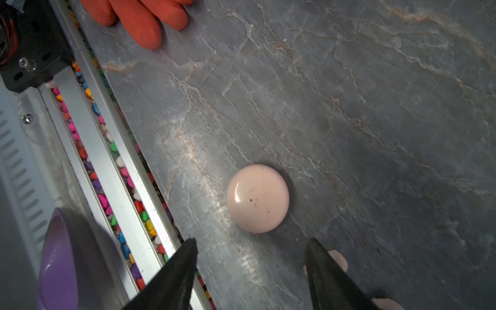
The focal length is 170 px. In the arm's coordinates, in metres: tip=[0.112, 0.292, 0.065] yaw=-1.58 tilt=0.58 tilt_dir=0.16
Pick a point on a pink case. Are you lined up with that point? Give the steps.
Pink case: pixel (257, 198)
Spot straight below the gripper: (253, 226)
Offset right in the picture ≈ 0.003 m
Offset up in the picture ≈ 0.019 m
Picture right, in the arm's axes = (cos(yaw), sin(yaw)) = (cos(-1.58), sin(-1.58)) = (-0.009, -1.000)
Picture up, in the arm's axes = (-sin(yaw), cos(yaw)) = (1.000, -0.009)
Move = offset right × picture right + offset up × picture up = 0.003 × (-0.009, -1.000) + 0.019 × (1.000, -0.009) = (0.019, -0.003) m
Goal = tip + move = (0.112, 0.292) + (0.019, -0.003) = (0.131, 0.289) m
Length of the move = √(0.019² + (-0.003)²) = 0.019 m
Lined up (within 0.02 m)? 0.019 < 0.02, so yes
